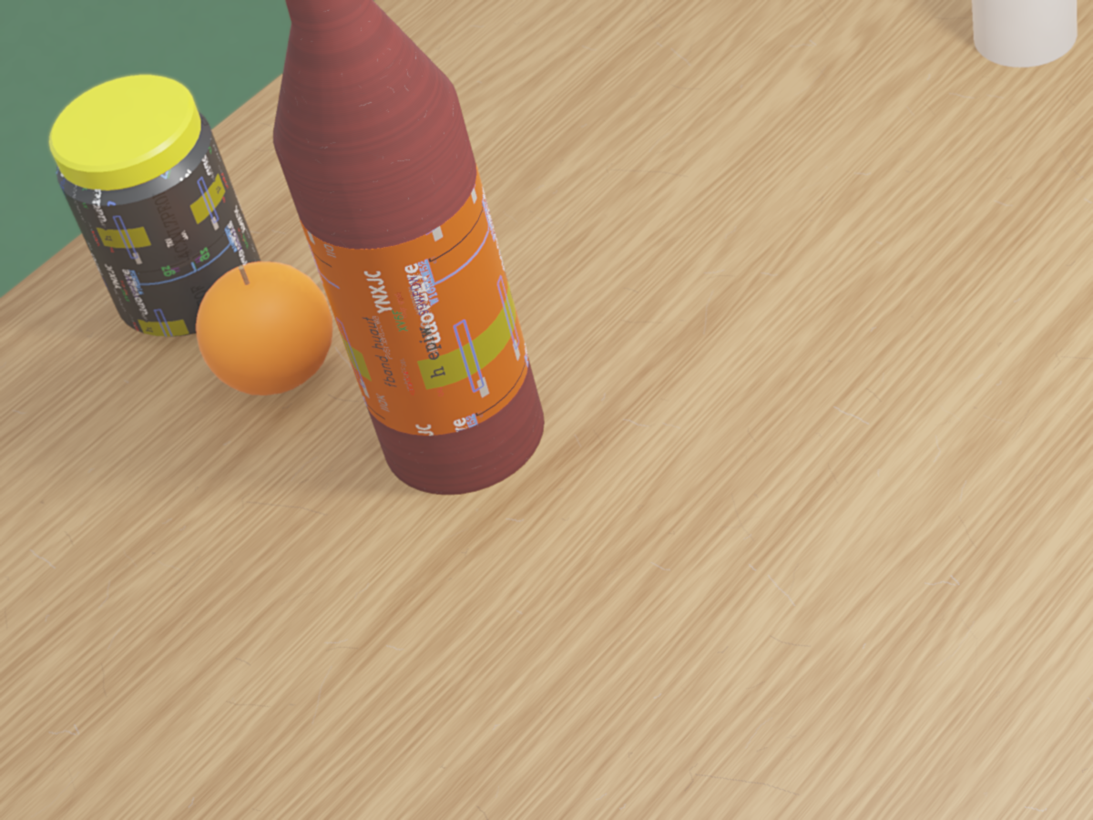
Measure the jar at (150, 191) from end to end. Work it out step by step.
Physical span ≈ 11.5 cm
Edge pixels: (102, 84), (201, 302)
Span in pixels = √((201 - 102)² + (302 - 84)²) = 239 px
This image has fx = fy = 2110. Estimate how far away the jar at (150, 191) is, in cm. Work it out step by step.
Depth = focal length · physical span / span in pixels = 2110 · 11.5 / 239 = 101.5 cm
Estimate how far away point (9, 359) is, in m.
1.068
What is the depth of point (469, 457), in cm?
93.0
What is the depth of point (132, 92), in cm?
101.2
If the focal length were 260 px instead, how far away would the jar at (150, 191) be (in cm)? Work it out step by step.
Depth = focal length · physical span / span in pixels = 260 · 11.5 / 239 = 12.5 cm
